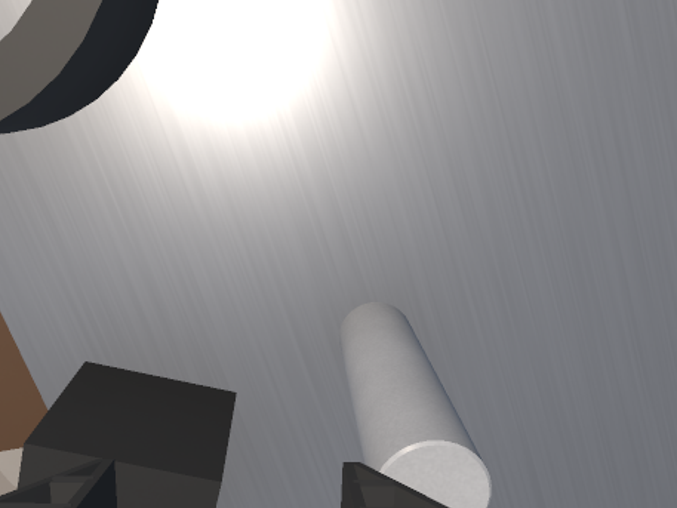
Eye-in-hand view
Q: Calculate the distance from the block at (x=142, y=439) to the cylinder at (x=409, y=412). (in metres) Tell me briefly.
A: approx 0.074m
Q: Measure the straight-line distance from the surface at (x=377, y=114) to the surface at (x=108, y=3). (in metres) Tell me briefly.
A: I'd say 0.079m.
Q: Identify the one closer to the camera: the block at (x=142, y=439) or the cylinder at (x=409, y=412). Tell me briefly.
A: It's the cylinder.
